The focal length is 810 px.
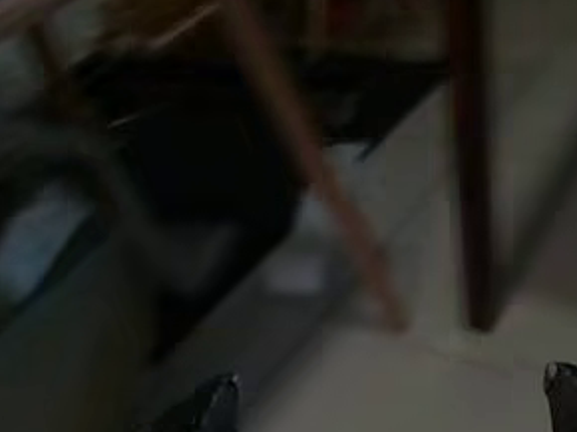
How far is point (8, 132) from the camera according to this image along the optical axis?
3.463ft

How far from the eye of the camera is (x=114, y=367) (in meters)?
0.963

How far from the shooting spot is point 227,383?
0.109m

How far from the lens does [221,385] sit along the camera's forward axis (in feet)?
0.338

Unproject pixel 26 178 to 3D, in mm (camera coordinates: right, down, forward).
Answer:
(-298, -42, 948)

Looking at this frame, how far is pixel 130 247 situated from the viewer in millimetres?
986

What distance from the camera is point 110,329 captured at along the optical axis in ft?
3.080

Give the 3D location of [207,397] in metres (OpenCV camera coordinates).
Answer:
(-0.010, 0.022, 0.097)

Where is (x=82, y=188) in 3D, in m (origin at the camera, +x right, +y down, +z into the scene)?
(-0.234, -0.030, 0.944)

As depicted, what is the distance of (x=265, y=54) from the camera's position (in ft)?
3.130

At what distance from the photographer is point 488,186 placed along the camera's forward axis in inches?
40.13

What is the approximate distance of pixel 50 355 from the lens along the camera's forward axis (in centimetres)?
87.0
